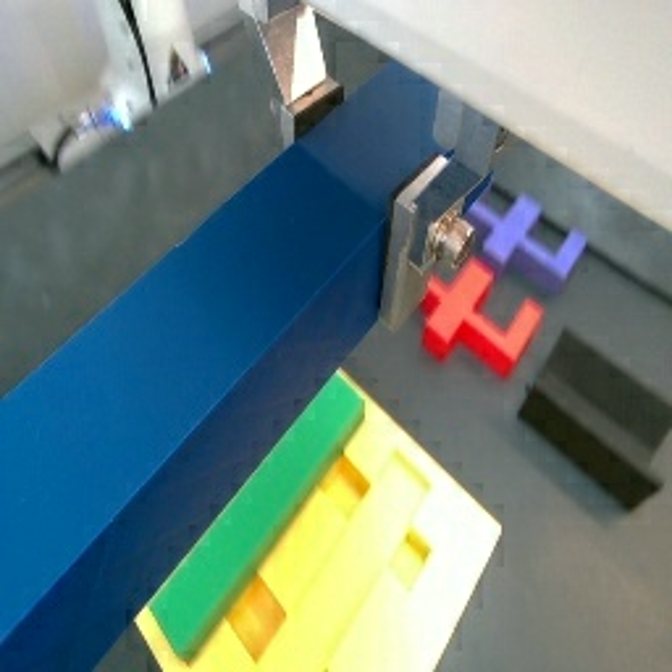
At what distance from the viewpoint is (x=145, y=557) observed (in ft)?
0.33

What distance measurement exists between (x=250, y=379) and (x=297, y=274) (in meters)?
0.03

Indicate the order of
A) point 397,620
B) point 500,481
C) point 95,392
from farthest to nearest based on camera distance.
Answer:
point 500,481 → point 397,620 → point 95,392

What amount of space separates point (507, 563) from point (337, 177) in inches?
13.67

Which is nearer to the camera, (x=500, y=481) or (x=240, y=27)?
(x=500, y=481)

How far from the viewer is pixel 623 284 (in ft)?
1.69

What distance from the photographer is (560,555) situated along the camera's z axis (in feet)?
1.22

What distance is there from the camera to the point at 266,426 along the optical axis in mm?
119

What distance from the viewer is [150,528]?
3.77 inches

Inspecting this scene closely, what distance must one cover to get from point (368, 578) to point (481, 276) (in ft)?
0.97

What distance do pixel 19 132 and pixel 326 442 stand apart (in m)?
0.72

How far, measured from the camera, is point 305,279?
0.11 metres

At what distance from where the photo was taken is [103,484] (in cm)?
8.7

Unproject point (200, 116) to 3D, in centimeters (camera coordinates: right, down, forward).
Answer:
(-13.6, -17.8, 43.6)

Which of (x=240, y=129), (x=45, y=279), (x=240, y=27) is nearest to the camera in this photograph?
(x=45, y=279)

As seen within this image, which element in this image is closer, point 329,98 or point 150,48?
point 329,98

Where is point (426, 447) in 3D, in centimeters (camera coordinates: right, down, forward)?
(10.1, 8.4, 42.2)

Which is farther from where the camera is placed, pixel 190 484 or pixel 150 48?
pixel 150 48

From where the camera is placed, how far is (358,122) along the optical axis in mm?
140

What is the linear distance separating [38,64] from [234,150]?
1.583 feet

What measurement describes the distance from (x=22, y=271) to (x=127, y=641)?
0.25 m

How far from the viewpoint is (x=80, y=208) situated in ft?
1.23

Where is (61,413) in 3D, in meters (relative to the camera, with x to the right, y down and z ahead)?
(-0.061, 0.013, 0.094)
